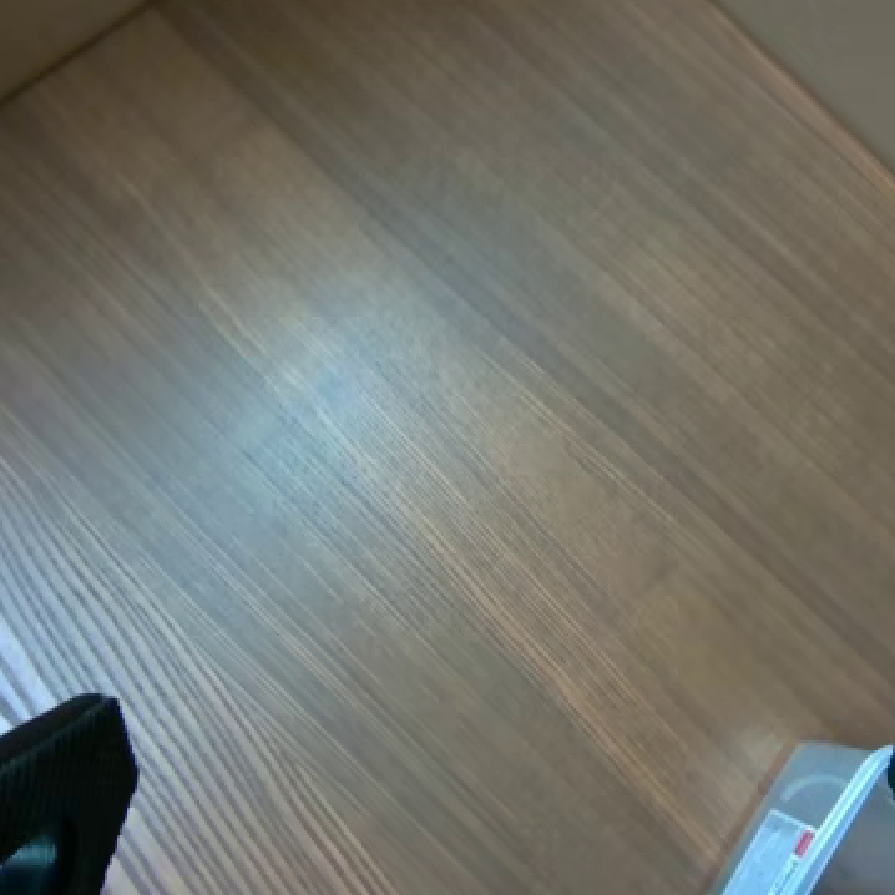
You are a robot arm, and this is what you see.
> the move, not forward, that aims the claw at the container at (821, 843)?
Right by 0.128 metres; down by 0.229 metres.
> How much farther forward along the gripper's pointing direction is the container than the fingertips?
Approx. 0.162 metres.
